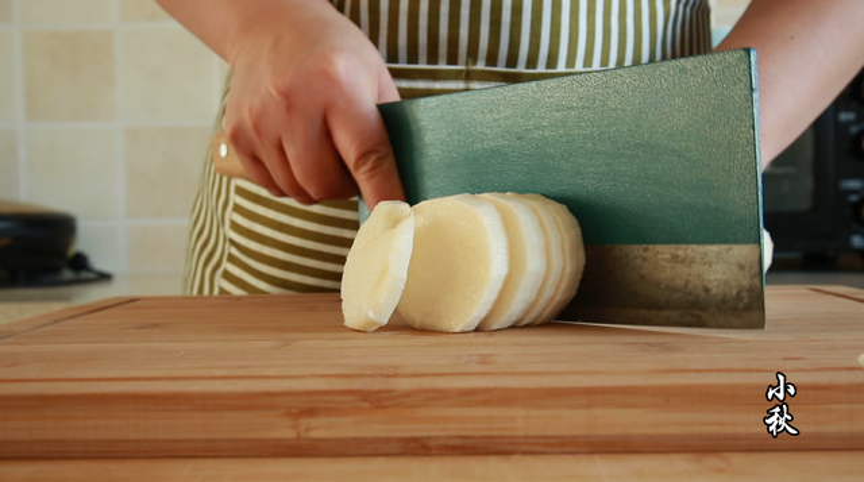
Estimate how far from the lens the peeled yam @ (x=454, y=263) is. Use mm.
Looks like 537 mm.
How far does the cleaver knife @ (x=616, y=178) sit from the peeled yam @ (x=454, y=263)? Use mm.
92 mm or so.
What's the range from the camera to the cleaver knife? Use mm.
Around 555 mm.
